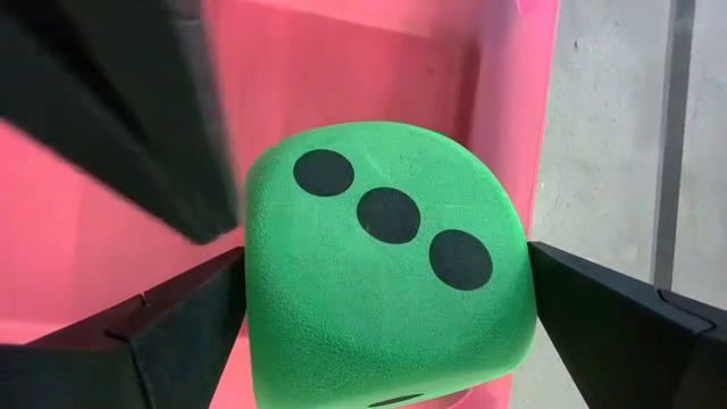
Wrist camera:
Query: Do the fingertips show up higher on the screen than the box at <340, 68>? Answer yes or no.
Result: No.
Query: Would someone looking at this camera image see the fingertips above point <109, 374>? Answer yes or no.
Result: Yes.
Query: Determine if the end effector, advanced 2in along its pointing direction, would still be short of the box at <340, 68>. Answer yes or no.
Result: Yes.
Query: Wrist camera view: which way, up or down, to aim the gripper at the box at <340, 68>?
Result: up
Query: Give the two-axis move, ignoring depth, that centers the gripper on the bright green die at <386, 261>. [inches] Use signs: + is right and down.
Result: [-0.2, -0.4]
